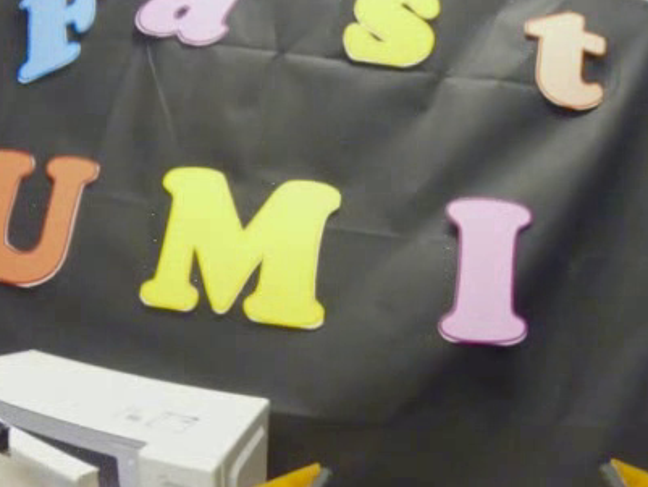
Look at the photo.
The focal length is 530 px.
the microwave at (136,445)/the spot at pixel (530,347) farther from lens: The spot at pixel (530,347).
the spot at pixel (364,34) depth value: 1013 millimeters.
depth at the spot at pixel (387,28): 1012 millimeters.
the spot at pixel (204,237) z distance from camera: 962 millimeters.
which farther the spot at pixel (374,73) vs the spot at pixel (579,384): The spot at pixel (374,73).
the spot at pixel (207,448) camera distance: 489 millimeters.
